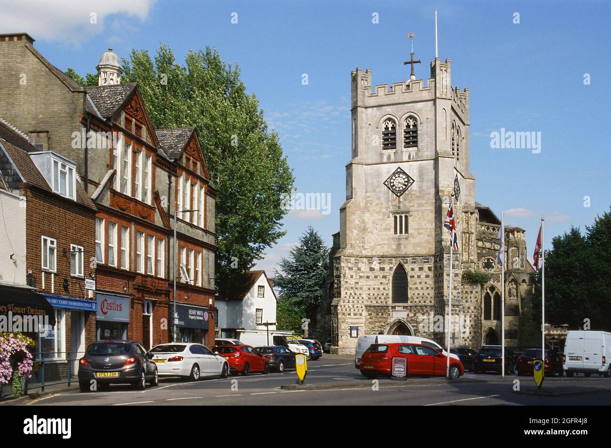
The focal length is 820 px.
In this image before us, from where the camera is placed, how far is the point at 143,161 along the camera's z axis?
38688 mm

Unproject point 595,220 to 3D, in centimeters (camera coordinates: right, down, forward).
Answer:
(2360, -25, 6631)

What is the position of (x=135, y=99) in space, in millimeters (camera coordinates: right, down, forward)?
(-7918, -5815, 38000)

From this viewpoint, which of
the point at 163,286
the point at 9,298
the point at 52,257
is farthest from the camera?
the point at 163,286

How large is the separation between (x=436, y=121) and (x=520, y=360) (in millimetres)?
31279

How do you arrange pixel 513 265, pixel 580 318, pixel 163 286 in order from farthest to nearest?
pixel 513 265
pixel 580 318
pixel 163 286

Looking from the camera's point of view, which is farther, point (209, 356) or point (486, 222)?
point (486, 222)

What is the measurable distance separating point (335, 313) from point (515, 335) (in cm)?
1806

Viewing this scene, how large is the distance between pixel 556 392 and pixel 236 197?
32.3m

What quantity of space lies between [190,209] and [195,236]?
169 centimetres

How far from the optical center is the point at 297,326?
7762 cm

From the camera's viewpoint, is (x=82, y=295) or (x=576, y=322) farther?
(x=576, y=322)

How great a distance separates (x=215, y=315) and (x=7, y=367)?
29235 mm

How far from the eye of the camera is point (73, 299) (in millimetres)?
30312

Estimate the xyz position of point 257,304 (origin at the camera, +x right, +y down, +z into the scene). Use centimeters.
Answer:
(-398, 662, 6738)

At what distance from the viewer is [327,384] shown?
2548 cm

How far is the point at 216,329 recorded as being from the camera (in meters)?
59.5

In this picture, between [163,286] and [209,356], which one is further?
[163,286]

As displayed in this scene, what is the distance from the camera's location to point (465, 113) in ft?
243

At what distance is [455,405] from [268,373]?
70.0 feet

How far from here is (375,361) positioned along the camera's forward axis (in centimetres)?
3066

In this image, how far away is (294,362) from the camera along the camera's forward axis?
42969mm

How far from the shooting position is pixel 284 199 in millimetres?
54594
